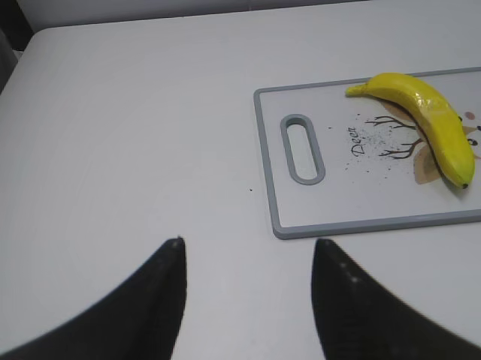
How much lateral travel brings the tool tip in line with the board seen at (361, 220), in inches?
right 4.5 inches
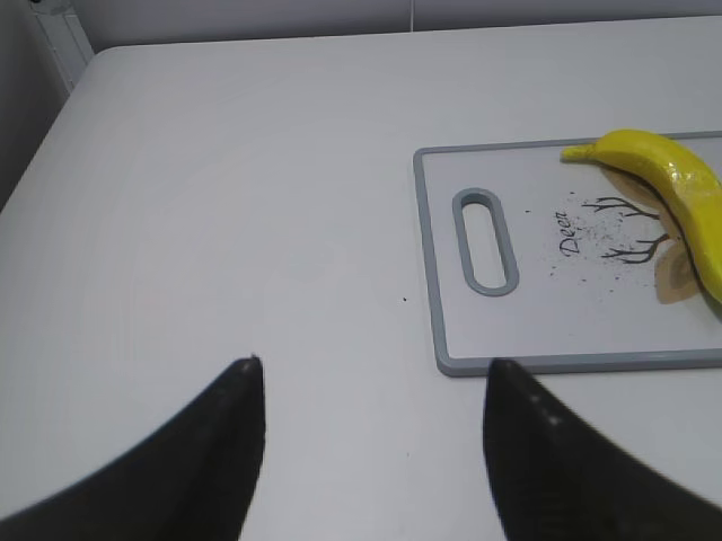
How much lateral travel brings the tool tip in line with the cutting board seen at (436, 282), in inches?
right 1.9 inches
